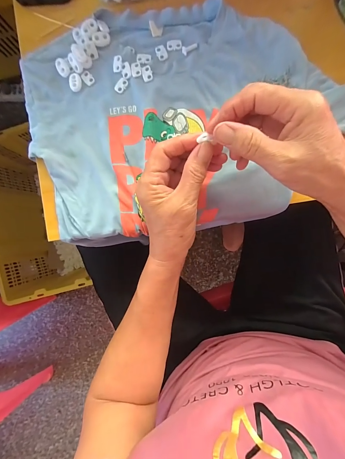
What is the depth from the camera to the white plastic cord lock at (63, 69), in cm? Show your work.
Edges: (58, 58), (66, 77)
Real size across the view ≈ 2.7 cm
Size in the image = √((66 - 58)² + (77 - 58)²) = 21 px
Focal length ≈ 220 px
Depth = focal length · real size / size in the image = 220 · 2.7 / 21 = 28.3 cm
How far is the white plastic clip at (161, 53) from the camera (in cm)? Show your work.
Edges: (157, 46), (165, 60)
Real size across the view ≈ 2.0 cm
Size in the image = √((165 - 157)² + (60 - 46)²) = 16 px
Depth = focal length · real size / size in the image = 220 · 2.0 / 16 = 27.5 cm
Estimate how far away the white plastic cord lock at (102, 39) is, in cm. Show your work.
Edges: (91, 39), (110, 39)
Real size across the view ≈ 2.3 cm
Size in the image = 110 - 91 = 19 px
Depth = focal length · real size / size in the image = 220 · 2.3 / 19 = 26.6 cm
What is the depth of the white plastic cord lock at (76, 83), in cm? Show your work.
Edges: (75, 73), (75, 92)
Real size across the view ≈ 2.5 cm
Size in the image = 92 - 73 = 19 px
Depth = focal length · real size / size in the image = 220 · 2.5 / 19 = 28.9 cm
